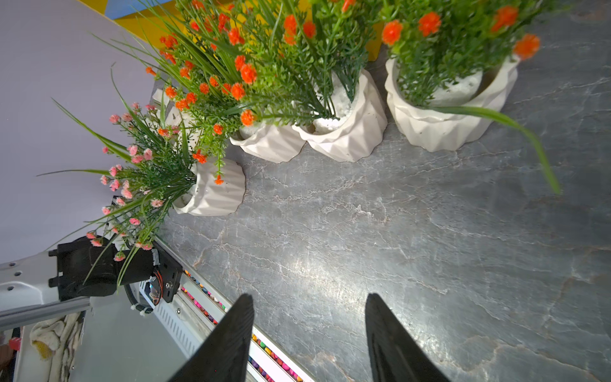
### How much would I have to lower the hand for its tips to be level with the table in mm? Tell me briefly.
The tips are 163 millimetres up.

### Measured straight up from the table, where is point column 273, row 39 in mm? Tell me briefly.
It's 155 millimetres up.

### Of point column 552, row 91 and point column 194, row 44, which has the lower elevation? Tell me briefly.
It's point column 552, row 91.

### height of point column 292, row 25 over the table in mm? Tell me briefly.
Its height is 165 millimetres.

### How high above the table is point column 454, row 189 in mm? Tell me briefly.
Its height is 0 millimetres.

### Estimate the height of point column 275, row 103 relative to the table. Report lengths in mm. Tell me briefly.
Its height is 150 millimetres.

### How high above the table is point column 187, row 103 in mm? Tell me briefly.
Its height is 154 millimetres.

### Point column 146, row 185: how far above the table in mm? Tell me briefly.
It's 134 millimetres up.

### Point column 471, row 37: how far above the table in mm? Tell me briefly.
It's 126 millimetres up.

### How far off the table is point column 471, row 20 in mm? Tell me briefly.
It's 134 millimetres up.

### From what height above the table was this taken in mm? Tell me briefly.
The camera is at 251 millimetres.

